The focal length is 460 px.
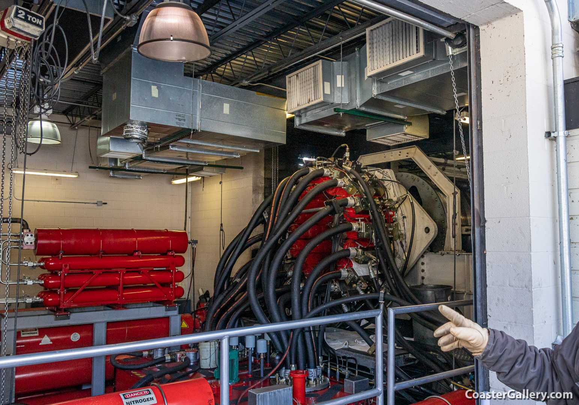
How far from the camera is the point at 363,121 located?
17.6 feet

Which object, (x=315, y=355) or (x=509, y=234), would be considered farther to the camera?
(x=315, y=355)

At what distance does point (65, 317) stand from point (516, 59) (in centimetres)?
515

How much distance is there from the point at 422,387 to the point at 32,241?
4459mm

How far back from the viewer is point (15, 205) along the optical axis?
29.0 feet

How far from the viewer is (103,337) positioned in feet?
18.0

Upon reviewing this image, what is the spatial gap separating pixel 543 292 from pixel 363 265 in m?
2.28

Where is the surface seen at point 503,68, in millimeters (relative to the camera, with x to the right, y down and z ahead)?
(1380, -867, 2945)

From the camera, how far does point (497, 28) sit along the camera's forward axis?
2984 mm

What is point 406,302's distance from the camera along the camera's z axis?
169 inches

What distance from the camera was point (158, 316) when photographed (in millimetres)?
6027

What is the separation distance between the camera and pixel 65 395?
17.3 ft

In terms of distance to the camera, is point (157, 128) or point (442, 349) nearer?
point (442, 349)

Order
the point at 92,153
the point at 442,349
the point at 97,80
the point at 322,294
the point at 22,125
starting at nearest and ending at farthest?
the point at 442,349 → the point at 22,125 → the point at 322,294 → the point at 97,80 → the point at 92,153

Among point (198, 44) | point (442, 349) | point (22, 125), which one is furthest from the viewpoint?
point (22, 125)

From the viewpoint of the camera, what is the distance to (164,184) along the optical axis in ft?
35.0

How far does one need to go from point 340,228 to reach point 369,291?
41.5 inches

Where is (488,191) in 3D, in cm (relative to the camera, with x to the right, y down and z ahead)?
(130, -7, 297)

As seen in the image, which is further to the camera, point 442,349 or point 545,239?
point 545,239

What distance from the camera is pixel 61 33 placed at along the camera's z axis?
185 inches

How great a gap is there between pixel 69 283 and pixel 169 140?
213 centimetres

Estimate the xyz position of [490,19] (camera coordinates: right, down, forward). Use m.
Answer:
(1.31, -1.20, 2.98)

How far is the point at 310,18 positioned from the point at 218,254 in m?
5.56
